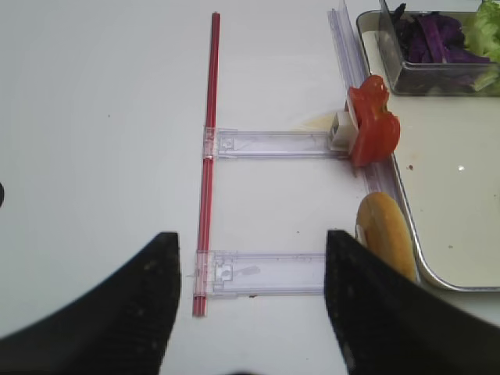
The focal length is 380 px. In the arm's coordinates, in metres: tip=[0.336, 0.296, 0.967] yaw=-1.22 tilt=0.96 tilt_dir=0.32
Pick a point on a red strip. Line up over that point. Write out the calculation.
Red strip: pixel (206, 191)
Spot straight below the gripper: (237, 357)
Gap right in the picture ≈ -0.033 m
Gap up in the picture ≈ 0.146 m
Picture right, in the arm's axes = (cos(yaw), sin(yaw)) = (cos(-1.22), sin(-1.22)) = (0.344, -0.939)
Picture up, in the arm's axes = (-sin(yaw), cos(yaw)) = (0.939, 0.344)
Move = gap right × picture right + gap up × picture up = -0.033 × (0.344, -0.939) + 0.146 × (0.939, 0.344) = (0.126, 0.081) m
New position = tip + move = (0.336, 0.296) + (0.126, 0.081) = (0.462, 0.377) m
Length of the move = √(0.126² + 0.081²) = 0.150 m
Already lined up (within 0.02 m)? 0.150 ≥ 0.02, so no
